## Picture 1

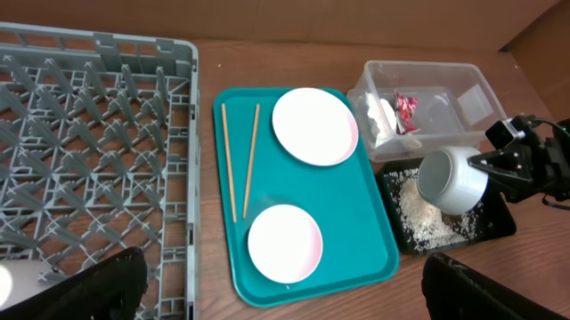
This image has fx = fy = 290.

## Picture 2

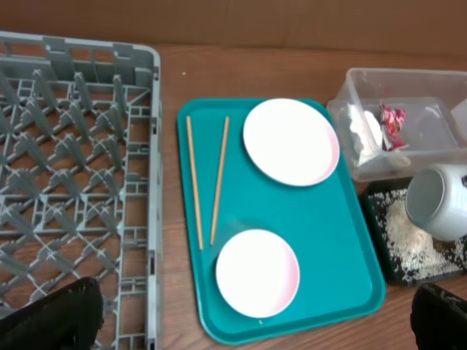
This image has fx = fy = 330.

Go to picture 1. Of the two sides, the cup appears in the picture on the right.
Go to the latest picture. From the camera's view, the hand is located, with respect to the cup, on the left.
